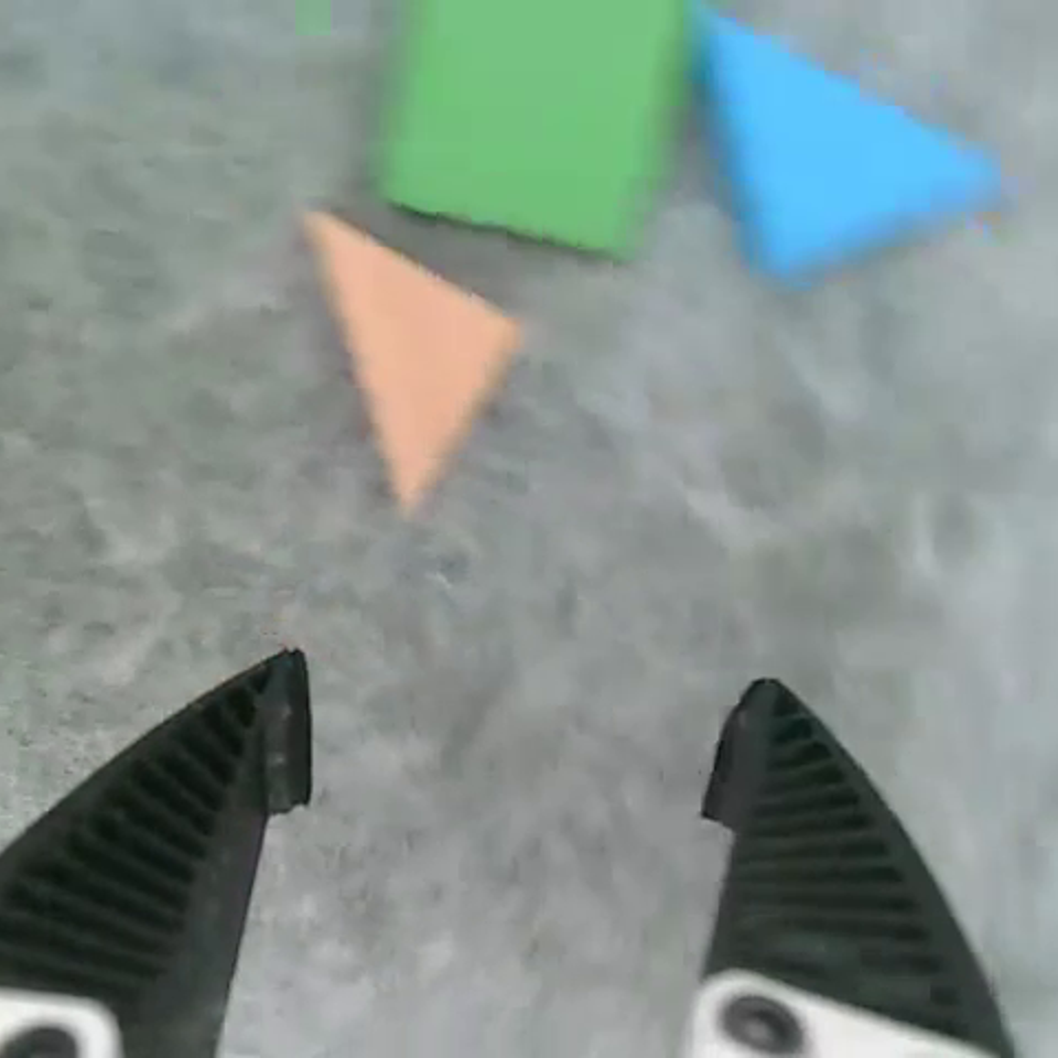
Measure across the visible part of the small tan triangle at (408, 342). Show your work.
Physical size ≈ 2.4 cm
Endpoints: (353, 361), (501, 312)
Size in pixels = √((501 - 353)² + (361 - 312)²) = 156 px
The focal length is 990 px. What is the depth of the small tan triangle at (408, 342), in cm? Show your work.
Distance = focal length × physical size / size in pixels = 990 × 2.4 / 156 = 15.2 cm
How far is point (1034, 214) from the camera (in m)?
0.15
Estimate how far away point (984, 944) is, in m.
0.21
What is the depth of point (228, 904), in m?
0.10
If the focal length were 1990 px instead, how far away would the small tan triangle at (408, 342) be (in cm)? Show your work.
Distance = focal length × physical size / size in pixels = 1990 × 2.4 / 156 = 30.6 cm
